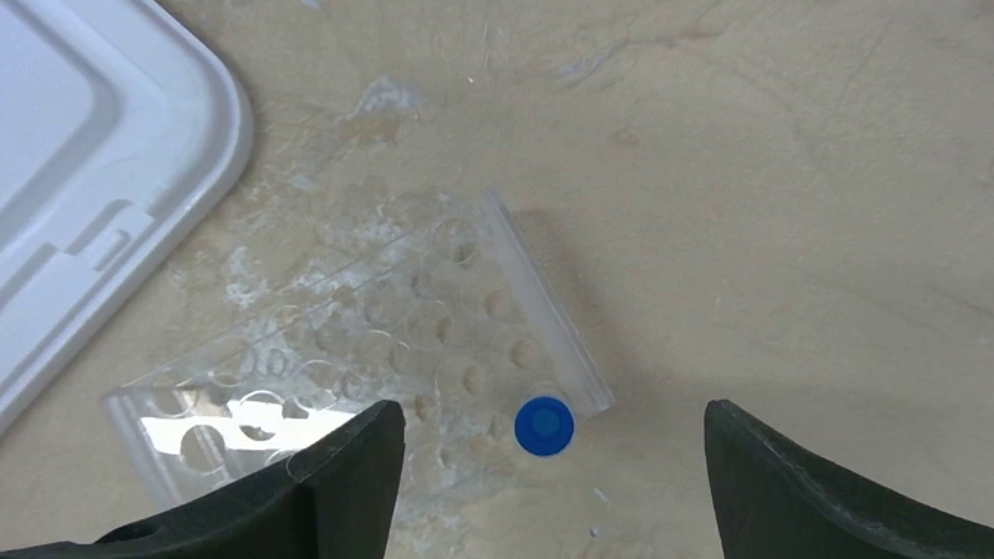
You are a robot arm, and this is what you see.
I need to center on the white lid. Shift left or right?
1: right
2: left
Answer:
2
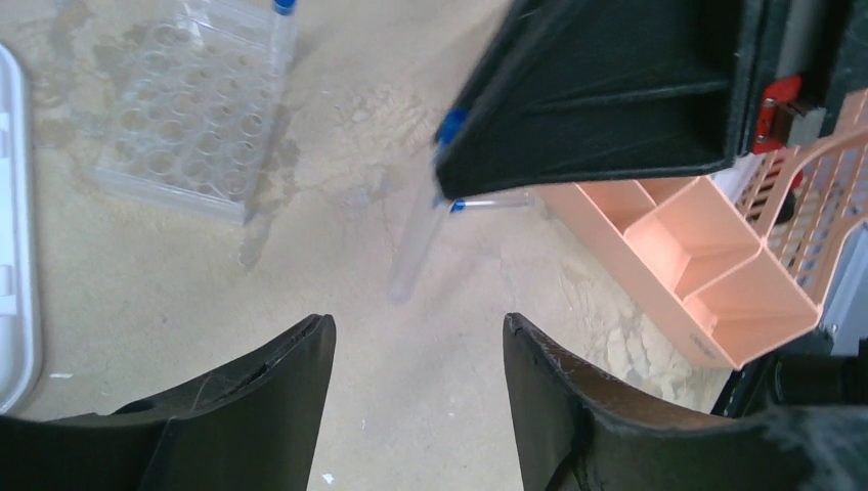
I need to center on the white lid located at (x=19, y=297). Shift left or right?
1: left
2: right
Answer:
1
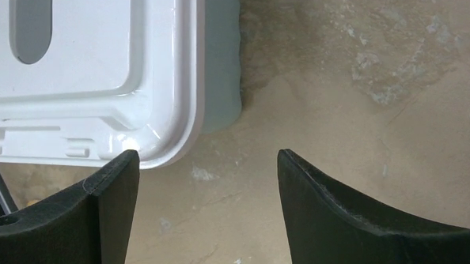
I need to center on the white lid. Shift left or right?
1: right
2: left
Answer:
2
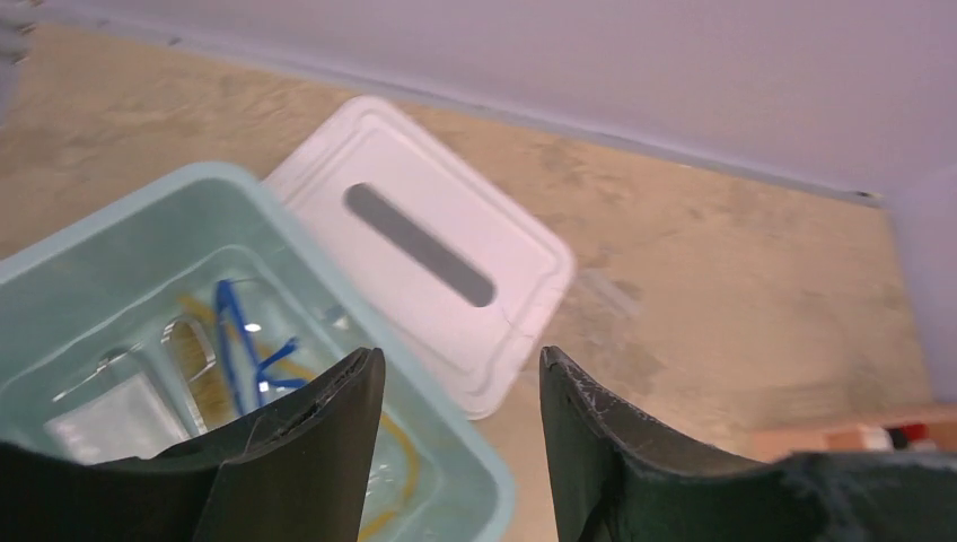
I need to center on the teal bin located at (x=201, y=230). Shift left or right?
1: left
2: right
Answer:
1
